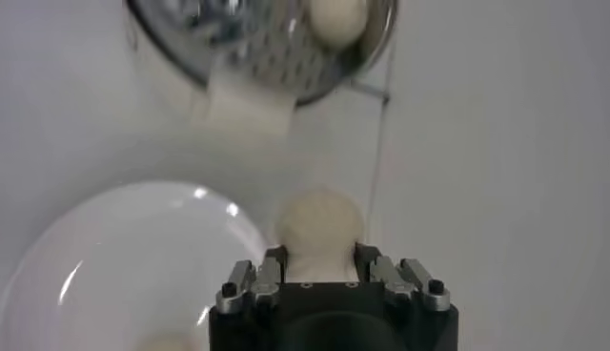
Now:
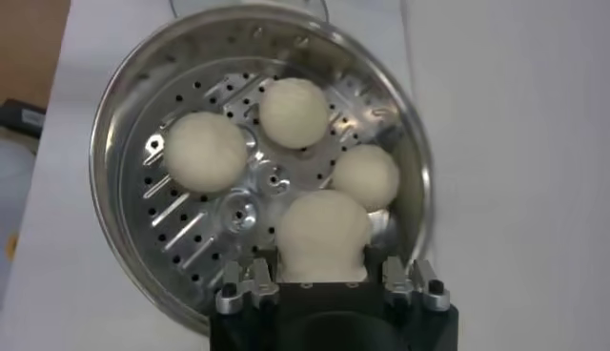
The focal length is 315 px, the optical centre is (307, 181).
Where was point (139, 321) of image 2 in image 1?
[106, 97]
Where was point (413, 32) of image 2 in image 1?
out of view
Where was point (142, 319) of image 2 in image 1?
[109, 95]
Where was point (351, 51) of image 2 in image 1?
out of view
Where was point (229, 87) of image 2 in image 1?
out of view
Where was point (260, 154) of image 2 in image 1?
out of view
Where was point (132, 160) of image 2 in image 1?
out of view
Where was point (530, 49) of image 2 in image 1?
out of view
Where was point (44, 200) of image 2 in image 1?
out of view
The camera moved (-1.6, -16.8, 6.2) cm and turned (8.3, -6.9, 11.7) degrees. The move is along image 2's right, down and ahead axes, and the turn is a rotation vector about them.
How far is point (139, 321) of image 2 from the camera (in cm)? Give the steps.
In image 1: (106, 97)
Lens distortion: small
Corrected for the turn = (106, 97) rotated by (-8.3, 6.9, -11.7) degrees = (152, 183)
Parallax in y = 183 − 321 = -138 px
Pixels from centre = 183 − 181 = 2 px
Depth = (focal length × move down − pixels from centre × move ahead) ÷ parallax = (315 × (-16.8) − 2 × 6.2) ÷ (-138) = (-5292 − 12.4) ÷ (-138) = -5304.4 ÷ (-138) = 38.4 cm
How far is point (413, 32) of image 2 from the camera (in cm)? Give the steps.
In image 1: out of view, so can't triangulate
Depth by eye ≈ 66.7 cm
